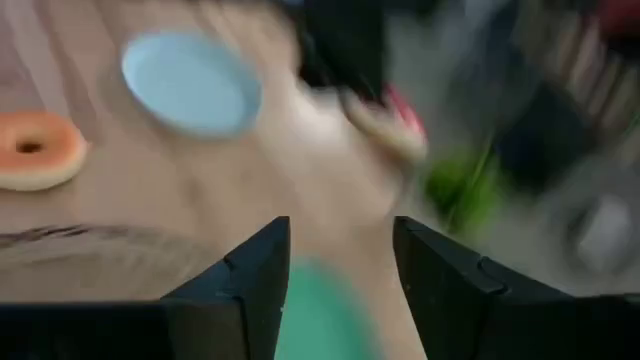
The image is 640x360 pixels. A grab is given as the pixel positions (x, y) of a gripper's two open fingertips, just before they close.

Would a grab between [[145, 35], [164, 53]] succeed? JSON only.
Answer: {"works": true}

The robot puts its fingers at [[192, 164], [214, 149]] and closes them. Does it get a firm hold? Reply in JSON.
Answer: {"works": false, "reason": "misses"}

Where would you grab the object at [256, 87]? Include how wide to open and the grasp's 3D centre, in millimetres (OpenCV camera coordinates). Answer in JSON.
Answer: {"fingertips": [[150, 29], [173, 56]], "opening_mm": 56, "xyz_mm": [-226, -194, 466]}

